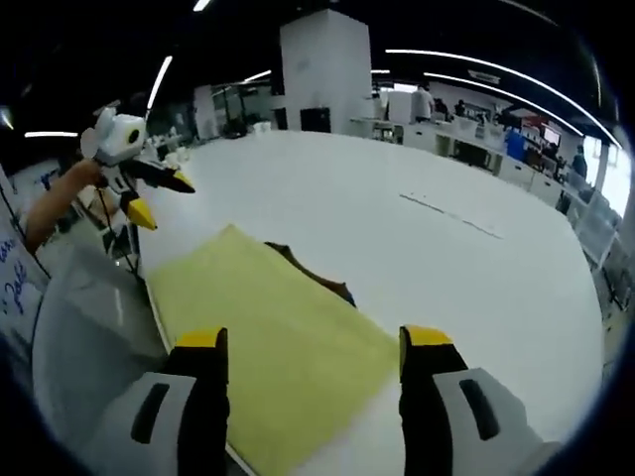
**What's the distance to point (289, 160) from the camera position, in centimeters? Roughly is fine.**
~78 cm.

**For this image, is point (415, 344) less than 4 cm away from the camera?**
No.

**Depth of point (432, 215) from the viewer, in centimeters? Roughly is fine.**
~41 cm.

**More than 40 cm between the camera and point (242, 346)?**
No.

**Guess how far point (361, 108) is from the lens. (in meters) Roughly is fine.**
~2.27 m.

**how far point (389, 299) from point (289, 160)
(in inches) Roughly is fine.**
~27 in.

